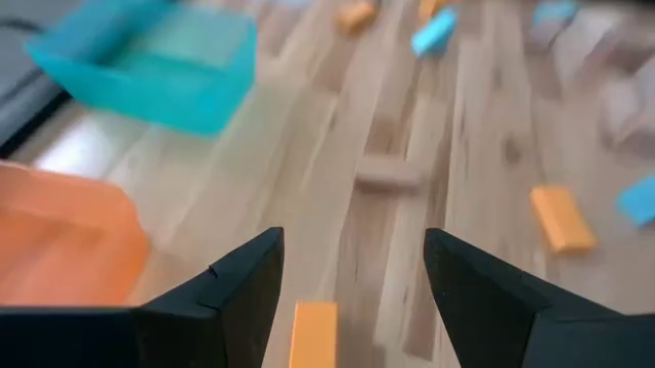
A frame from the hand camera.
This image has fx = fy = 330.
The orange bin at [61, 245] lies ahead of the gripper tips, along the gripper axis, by 13.6 centimeters.
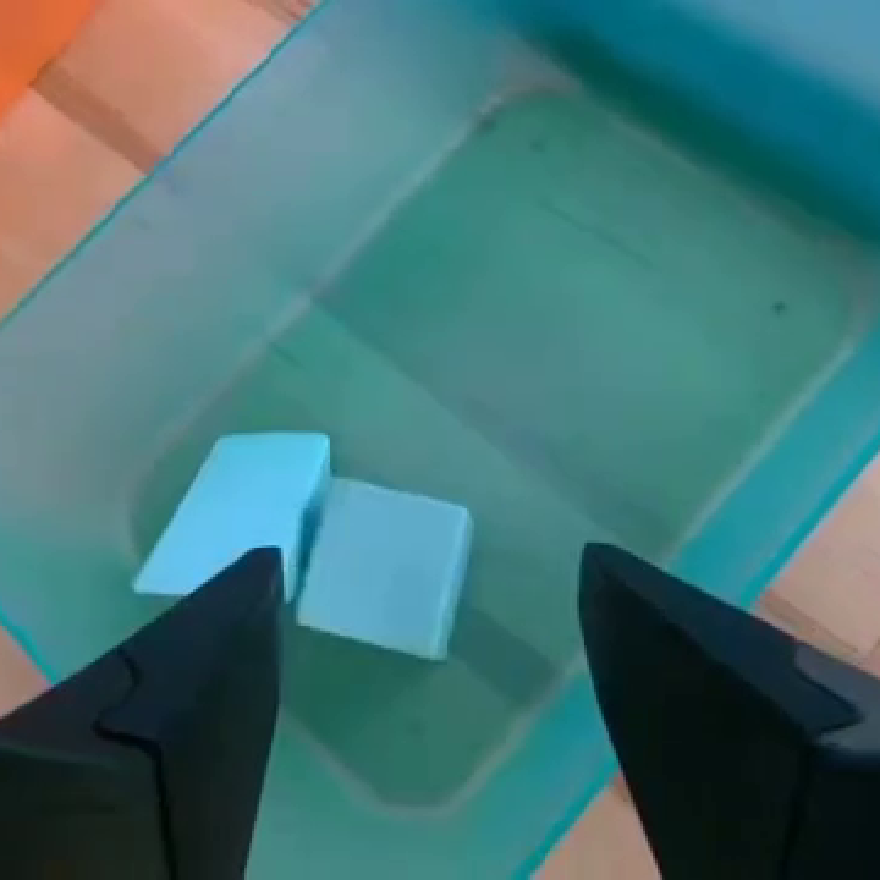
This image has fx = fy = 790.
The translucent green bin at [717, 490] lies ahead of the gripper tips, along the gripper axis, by 7.2 centimeters.
